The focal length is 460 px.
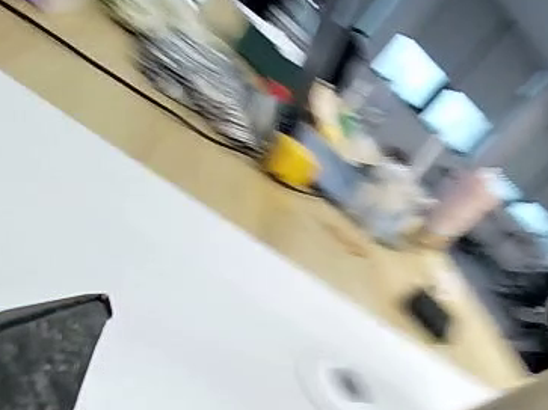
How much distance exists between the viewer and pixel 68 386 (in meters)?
0.080

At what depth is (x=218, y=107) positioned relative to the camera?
2.211 ft

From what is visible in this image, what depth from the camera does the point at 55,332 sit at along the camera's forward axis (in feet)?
0.250

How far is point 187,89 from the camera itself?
66.2cm

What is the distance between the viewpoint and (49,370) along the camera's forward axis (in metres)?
0.074

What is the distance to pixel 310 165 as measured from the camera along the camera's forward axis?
2.229 ft

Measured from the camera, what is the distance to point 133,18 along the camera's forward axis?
684mm
